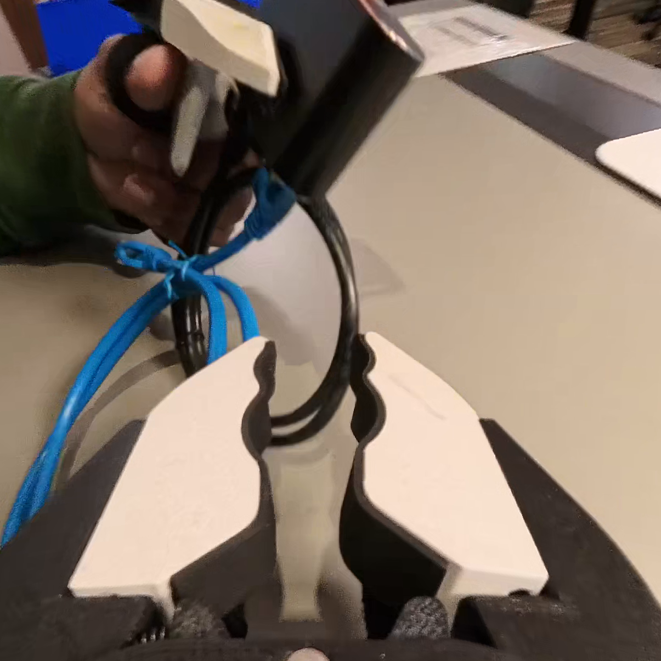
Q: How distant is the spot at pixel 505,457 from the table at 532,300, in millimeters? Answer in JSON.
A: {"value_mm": 206}
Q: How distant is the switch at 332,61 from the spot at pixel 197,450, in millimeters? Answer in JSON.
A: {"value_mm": 111}
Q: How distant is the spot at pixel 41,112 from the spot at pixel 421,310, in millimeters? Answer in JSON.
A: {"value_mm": 257}
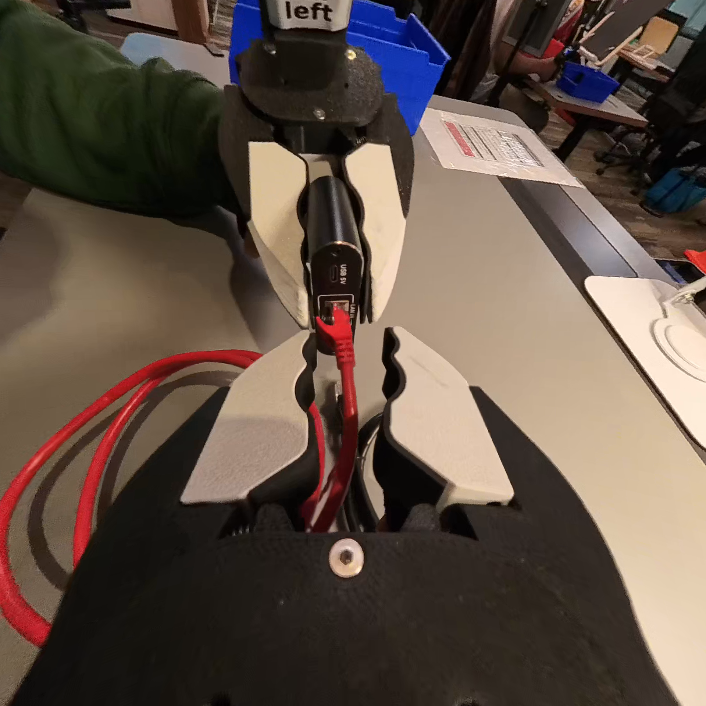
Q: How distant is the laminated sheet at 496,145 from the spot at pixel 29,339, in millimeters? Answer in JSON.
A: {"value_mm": 707}
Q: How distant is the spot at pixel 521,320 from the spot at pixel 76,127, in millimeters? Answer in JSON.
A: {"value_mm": 416}
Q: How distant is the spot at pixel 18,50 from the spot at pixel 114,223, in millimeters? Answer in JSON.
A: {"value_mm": 112}
